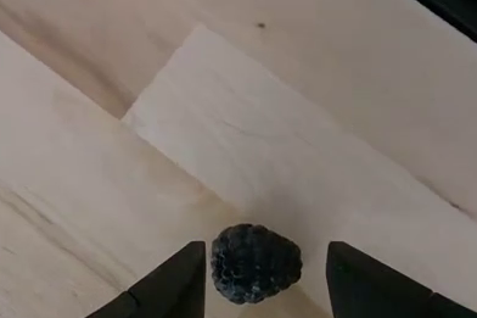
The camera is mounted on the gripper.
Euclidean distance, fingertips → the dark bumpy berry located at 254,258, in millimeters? That's about 5 mm.
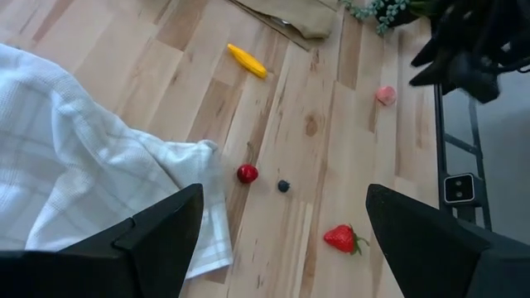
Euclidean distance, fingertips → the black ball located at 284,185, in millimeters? That's about 221 mm.
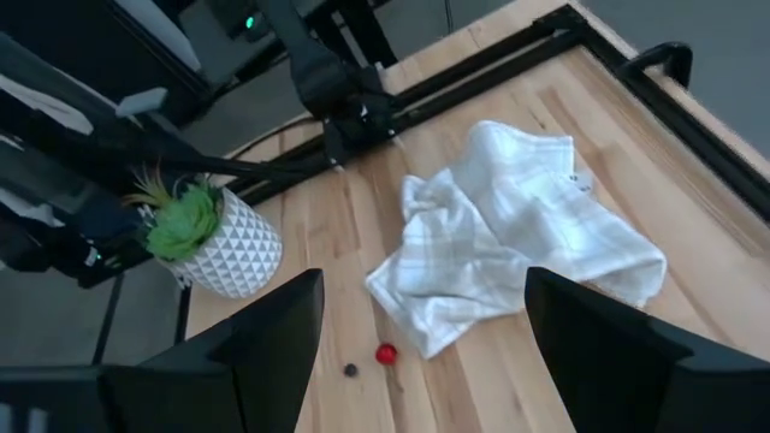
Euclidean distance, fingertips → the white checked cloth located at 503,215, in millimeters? That's about 348 mm.
